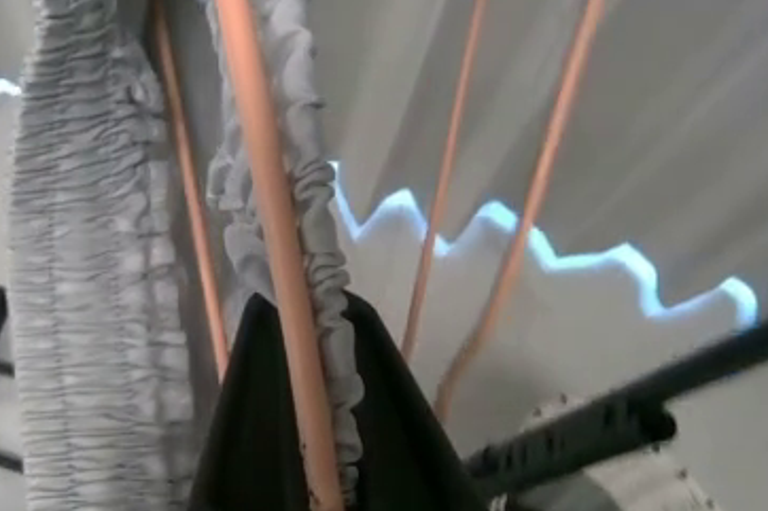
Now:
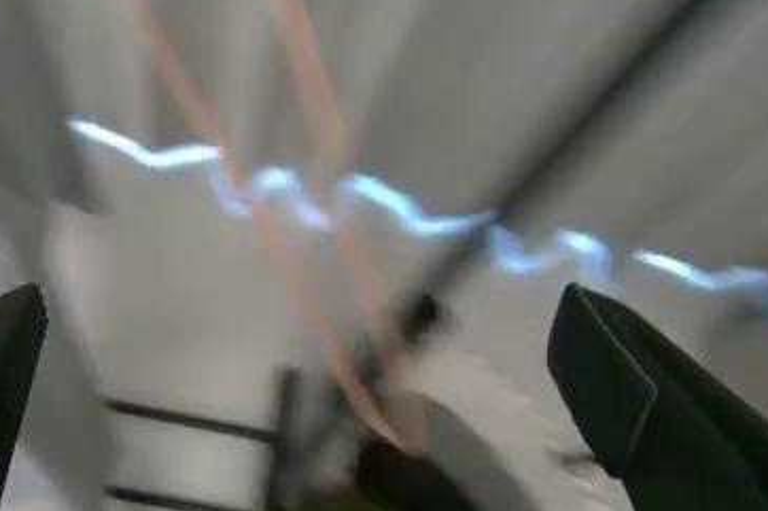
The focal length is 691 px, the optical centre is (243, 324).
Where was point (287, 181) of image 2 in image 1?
[412, 204]
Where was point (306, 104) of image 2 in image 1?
[446, 127]
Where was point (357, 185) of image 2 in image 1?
[487, 212]
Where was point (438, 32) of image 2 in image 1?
[610, 57]
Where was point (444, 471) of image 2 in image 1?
out of view
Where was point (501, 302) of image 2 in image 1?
[640, 349]
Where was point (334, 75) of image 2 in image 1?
[482, 98]
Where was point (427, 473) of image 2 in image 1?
out of view
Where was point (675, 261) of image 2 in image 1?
out of view
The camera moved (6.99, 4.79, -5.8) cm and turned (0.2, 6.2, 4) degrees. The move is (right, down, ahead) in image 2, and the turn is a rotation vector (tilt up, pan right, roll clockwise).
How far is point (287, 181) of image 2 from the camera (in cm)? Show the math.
Match in image 1: (412, 204)
Lens distortion: small
Without the rotation = (412, 204) rotated by (-0.2, -6.2, -4) degrees = (326, 200)
Disparity in x = 326 - 287 = 39 px
Pixels from centre = 326 - 243 = 83 px
Depth = (focal length * move right - pixels from centre * move ahead) / disparity = (691 * 6.99 - 83 * (-5.8)) / 39 = (4830.09 - (-481.4)) / 39 = 5311.49 / 39 = 136.2 cm
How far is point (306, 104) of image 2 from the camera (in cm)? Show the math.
Match in image 1: (446, 127)
Lens distortion: small
Without the rotation = (446, 127) rotated by (-0.2, -6.2, -4) degrees = (353, 124)
Disparity in x = 353 - 306 = 47 px
Pixels from centre = 353 - 243 = 110 px
Depth = (focal length * move right - pixels from centre * move ahead) / disparity = (691 * 6.99 - 110 * (-5.8)) / 47 = (4830.09 - (-638)) / 47 = 5468.09 / 47 = 116.3 cm
